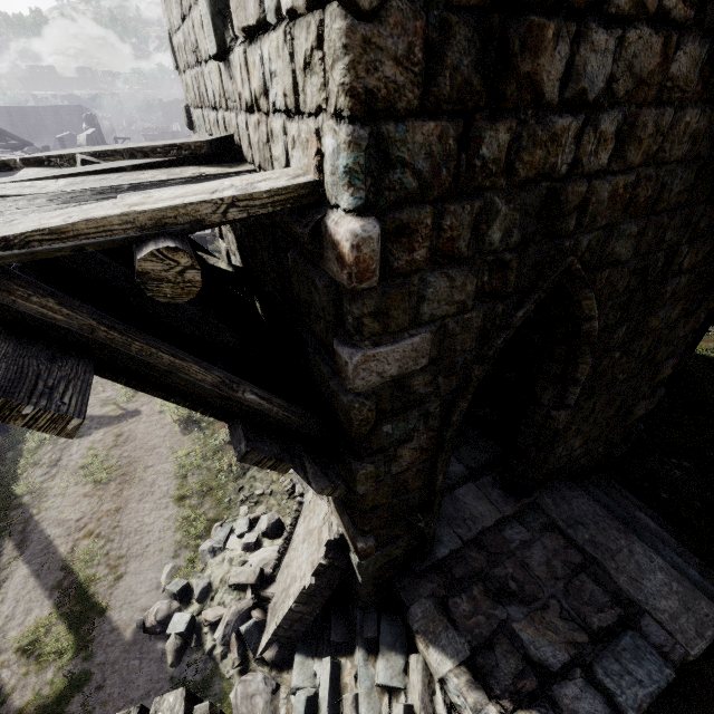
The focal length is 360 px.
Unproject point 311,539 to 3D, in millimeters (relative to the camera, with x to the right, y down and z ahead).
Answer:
(-642, 2591, 5070)

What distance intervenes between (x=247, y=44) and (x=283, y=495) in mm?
7120

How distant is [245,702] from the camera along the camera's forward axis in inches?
179

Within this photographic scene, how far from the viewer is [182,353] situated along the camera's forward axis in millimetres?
2391

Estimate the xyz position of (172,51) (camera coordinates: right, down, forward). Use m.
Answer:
(-2.76, -4.56, 5.34)

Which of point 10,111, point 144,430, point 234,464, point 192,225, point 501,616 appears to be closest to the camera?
point 192,225

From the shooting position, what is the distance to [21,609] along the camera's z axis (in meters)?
5.69

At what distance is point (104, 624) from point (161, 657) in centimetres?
119

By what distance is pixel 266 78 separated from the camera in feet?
7.79

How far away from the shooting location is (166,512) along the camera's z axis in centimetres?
699

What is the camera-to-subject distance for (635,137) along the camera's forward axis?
2602mm

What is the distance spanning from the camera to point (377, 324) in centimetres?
236

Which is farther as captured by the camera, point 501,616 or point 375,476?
point 501,616

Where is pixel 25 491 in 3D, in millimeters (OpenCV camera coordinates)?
(-7100, 2876, 7637)

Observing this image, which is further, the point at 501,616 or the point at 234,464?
the point at 234,464

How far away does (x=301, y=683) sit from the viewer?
14.7ft

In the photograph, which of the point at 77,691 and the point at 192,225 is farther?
the point at 77,691

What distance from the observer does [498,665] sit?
411 cm

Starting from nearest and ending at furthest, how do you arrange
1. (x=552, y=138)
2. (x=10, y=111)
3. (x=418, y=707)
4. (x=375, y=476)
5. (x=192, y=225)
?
(x=192, y=225) → (x=552, y=138) → (x=375, y=476) → (x=418, y=707) → (x=10, y=111)

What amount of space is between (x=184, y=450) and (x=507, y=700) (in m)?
7.47

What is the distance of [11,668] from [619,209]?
365 inches

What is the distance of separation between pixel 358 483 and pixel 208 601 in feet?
13.9

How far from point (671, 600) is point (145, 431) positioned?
10519mm
